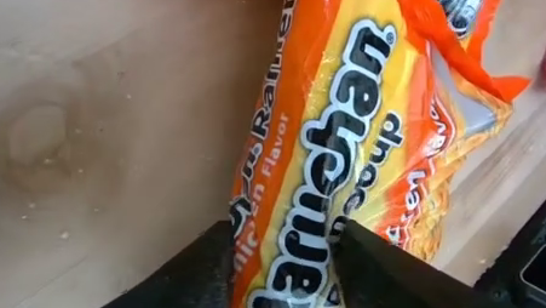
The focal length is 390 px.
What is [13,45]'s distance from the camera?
91mm

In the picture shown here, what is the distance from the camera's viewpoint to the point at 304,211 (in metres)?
0.09

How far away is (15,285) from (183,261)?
0.207ft

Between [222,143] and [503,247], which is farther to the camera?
[503,247]

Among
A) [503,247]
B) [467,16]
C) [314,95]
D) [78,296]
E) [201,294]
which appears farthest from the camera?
[503,247]

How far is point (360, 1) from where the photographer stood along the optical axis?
95 mm

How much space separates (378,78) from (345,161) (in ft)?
0.08

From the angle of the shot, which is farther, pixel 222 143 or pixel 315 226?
pixel 222 143

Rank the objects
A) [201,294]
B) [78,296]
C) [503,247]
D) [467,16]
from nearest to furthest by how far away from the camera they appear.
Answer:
[201,294]
[78,296]
[467,16]
[503,247]

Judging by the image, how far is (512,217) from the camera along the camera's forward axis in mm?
314

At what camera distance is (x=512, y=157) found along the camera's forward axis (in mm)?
286

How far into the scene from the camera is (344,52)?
9.5 centimetres

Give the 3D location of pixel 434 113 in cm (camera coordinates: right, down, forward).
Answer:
(4.9, -1.2, 12.3)

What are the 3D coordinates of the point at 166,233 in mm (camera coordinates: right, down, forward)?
(-36, 27, 130)

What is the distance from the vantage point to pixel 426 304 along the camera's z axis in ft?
0.21

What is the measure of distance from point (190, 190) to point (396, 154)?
67mm

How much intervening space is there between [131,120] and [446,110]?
98 mm

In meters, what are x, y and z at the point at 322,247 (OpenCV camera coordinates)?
(0.012, 0.023, 0.095)

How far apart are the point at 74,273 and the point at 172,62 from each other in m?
0.07

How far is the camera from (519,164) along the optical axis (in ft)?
0.98

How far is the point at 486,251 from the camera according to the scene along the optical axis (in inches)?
11.78

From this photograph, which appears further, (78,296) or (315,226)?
(78,296)
